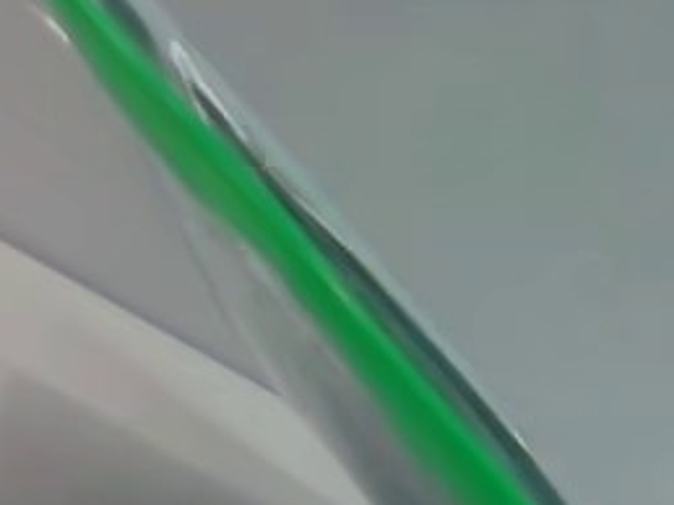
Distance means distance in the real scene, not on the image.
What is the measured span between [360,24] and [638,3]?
0.298 feet

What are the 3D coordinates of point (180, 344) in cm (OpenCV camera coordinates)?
(-5.4, 3.2, 55.1)

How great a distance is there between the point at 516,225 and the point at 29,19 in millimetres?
201

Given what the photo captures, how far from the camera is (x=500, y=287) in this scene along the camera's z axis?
46.2 centimetres

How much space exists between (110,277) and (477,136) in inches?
6.07

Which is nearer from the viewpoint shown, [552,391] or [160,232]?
[552,391]

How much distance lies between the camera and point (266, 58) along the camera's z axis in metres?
0.50

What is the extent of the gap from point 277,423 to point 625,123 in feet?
0.52

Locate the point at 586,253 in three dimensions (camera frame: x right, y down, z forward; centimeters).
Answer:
(7.1, 0.0, 44.7)

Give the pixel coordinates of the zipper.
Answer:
[342, 318]

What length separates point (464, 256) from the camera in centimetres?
46.8

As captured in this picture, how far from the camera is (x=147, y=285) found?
54.3 centimetres

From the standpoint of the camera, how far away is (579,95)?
0.44 meters

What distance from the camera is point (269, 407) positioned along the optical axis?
0.53m

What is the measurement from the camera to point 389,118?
0.48 meters

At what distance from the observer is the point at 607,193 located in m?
0.44
